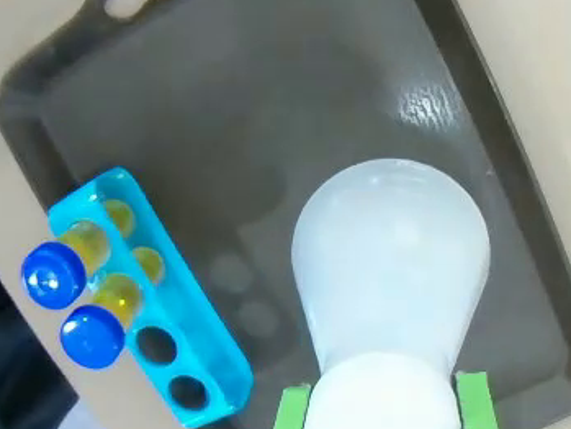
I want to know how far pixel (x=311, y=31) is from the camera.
35.1 centimeters
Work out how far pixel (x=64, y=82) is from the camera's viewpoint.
37.8 centimeters
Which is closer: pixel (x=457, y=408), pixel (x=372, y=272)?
Pixel (x=457, y=408)
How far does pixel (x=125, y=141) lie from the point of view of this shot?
38.3 centimeters
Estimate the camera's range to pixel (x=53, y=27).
37.0 centimeters
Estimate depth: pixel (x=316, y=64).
35.6 centimeters
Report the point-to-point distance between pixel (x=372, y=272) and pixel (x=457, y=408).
6.2 centimeters
